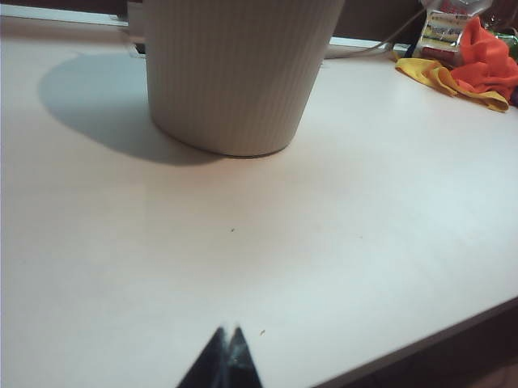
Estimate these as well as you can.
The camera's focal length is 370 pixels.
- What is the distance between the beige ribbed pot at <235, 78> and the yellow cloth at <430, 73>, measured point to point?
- 0.648m
